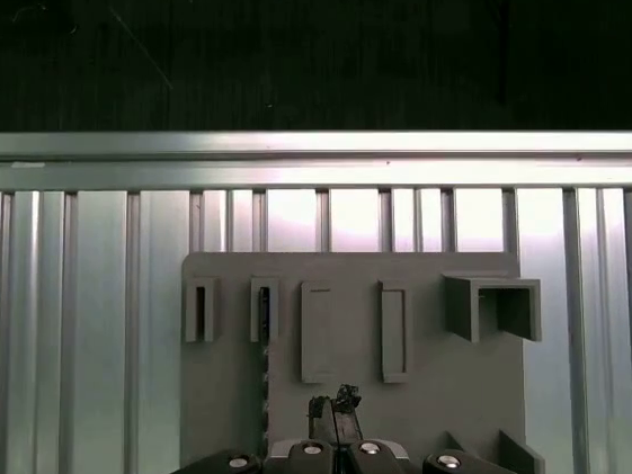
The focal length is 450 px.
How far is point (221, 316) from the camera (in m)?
0.267
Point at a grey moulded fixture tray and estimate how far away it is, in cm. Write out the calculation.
Position in the image: (425, 331)
Edge pixels: (181, 367), (522, 367)
Apparent size = 522 − 181 = 341 px
Actual size ≈ 20.7 cm
Depth = focal length × actual size ÷ apparent size = 450 × 20.7 ÷ 341 = 27.3 cm
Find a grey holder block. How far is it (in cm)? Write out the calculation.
Position in the image: (512, 298)
Edge pixels: (446, 309), (539, 309)
Apparent size = 539 − 446 = 93 px
Actual size ≈ 4.9 cm
Depth = focal length × actual size ÷ apparent size = 450 × 4.9 ÷ 93 = 23.7 cm
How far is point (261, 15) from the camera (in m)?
1.140
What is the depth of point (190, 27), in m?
1.133
